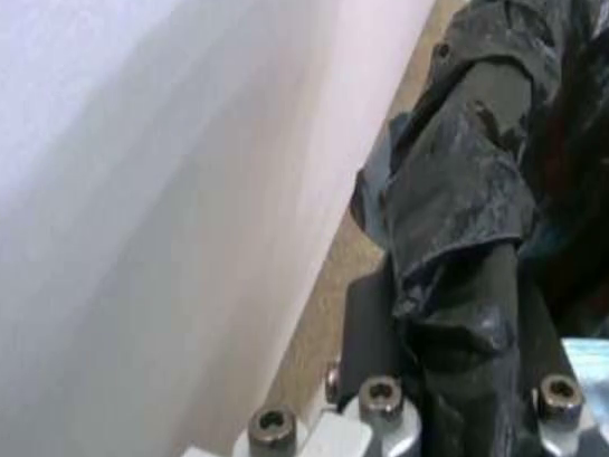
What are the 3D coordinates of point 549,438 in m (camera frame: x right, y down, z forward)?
(0.041, 0.027, 0.086)

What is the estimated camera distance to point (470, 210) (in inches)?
3.93

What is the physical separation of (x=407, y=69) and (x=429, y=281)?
0.74 metres

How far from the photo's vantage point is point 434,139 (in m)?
0.11

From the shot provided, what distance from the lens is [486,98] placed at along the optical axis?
11.3cm

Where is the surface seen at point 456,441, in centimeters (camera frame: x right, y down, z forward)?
(2.6, 2.7, 9.0)

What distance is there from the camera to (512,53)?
120 millimetres

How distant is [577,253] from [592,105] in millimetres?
50

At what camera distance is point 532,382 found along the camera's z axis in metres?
0.10

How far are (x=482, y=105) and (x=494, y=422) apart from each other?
0.168 feet

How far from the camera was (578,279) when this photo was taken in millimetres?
185

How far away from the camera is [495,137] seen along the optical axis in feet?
0.36

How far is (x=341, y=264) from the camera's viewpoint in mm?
596

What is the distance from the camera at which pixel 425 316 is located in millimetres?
97

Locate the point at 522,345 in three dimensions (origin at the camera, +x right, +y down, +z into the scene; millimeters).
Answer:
(43, 17, 101)

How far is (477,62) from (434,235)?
0.129ft
